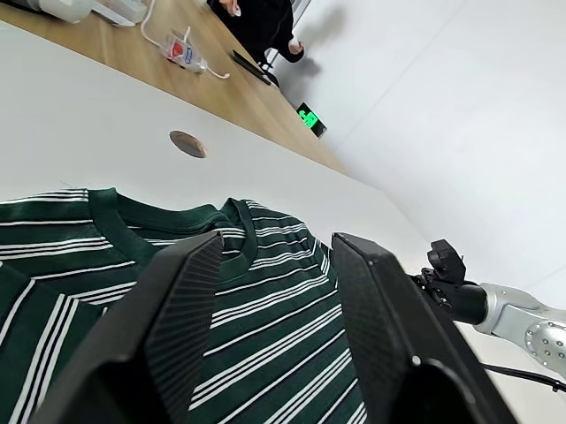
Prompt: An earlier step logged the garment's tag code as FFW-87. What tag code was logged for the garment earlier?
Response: The tag code logged earlier was FFW-87.

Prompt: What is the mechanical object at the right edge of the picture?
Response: It is part of another robot arm, with a white and black body.

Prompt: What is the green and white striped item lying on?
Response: It is lying on a white tabletop.

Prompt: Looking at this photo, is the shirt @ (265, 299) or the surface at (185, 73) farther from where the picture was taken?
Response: The surface at (185, 73)

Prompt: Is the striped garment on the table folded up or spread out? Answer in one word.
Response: Spread

